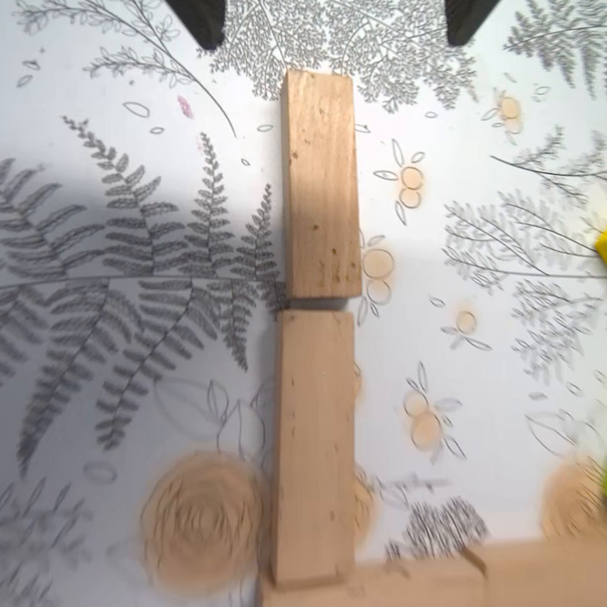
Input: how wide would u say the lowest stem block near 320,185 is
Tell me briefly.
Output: The lowest stem block near 320,185 measures 25 millimeters across.
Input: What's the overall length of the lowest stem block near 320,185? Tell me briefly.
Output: The actual length of the lowest stem block near 320,185 is close to 75 millimeters.
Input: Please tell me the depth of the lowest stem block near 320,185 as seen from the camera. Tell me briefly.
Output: From the lens, the lowest stem block near 320,185 is about 145 millimeters away.
